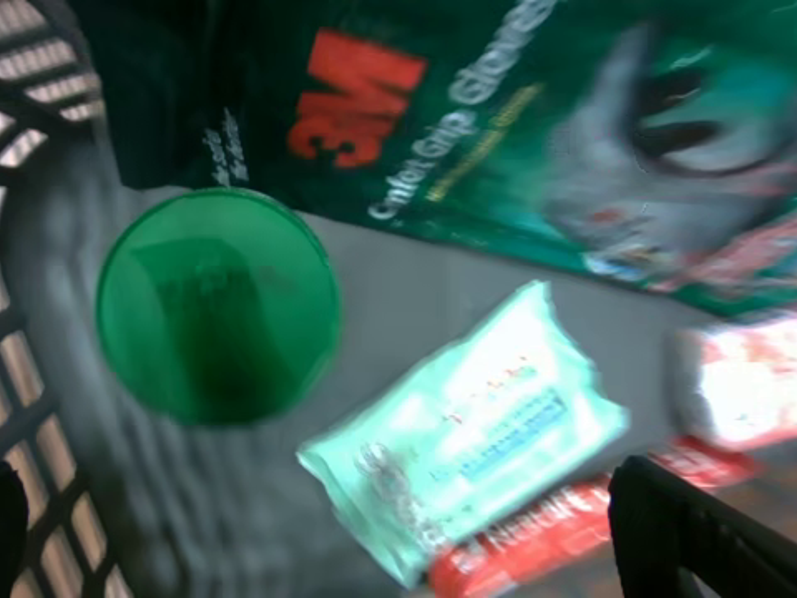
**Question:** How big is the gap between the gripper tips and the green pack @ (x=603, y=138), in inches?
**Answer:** 5.0 in

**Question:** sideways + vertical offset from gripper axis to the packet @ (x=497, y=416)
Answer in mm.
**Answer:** Right: 69 mm and down: 69 mm

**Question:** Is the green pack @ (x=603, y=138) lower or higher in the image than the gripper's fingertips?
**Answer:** Higher

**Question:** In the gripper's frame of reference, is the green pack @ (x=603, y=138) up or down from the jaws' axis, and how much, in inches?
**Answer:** Up: 1.8 in

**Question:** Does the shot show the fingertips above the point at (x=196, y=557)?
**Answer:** Yes

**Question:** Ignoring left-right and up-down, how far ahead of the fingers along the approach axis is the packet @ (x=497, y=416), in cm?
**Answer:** 10.8 cm

